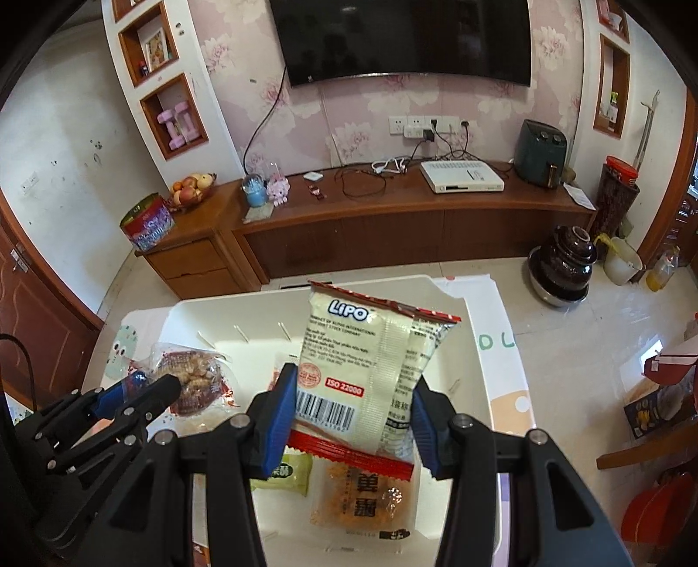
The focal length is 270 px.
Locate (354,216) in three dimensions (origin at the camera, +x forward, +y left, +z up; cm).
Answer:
(99.7, -1.5, 32.4)

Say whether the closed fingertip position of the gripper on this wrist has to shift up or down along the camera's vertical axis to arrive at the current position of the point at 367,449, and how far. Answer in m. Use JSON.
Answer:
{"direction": "down", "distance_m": 0.024}

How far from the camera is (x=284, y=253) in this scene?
1.178m

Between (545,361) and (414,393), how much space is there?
1.104 meters

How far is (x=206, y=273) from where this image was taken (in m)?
1.065

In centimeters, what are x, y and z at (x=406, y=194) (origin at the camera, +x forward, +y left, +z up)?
(99.0, -22.4, 42.3)

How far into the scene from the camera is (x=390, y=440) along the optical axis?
0.310 ft

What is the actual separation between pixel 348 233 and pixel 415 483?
3.267 feet

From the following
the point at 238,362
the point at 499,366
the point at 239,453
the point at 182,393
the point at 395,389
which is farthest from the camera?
the point at 238,362

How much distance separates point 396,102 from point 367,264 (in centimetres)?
78.0

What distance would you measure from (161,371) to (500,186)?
119.3 cm

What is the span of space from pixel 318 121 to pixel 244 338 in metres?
1.116

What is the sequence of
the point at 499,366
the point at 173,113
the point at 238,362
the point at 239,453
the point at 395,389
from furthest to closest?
the point at 173,113
the point at 238,362
the point at 499,366
the point at 395,389
the point at 239,453

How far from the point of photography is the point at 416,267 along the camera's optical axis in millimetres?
1228

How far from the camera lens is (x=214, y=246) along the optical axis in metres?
0.946

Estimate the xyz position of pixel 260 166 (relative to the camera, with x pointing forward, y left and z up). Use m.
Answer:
(1.192, 0.459, 0.688)

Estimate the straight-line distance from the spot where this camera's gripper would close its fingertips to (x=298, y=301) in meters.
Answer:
0.145

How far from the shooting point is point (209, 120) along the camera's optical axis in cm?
86.2

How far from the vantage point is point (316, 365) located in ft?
0.346

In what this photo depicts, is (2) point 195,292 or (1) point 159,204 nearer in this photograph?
(1) point 159,204

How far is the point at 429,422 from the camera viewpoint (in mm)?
77

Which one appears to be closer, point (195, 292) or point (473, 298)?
point (473, 298)

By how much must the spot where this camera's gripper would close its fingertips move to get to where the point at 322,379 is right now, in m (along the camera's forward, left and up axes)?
(-0.025, 0.012, 0.005)

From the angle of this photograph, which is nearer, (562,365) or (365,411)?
(365,411)

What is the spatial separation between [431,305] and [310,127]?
115.2cm

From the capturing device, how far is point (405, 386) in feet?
0.316

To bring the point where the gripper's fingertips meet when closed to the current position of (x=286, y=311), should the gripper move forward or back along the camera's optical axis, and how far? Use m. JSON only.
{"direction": "forward", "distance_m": 0.143}
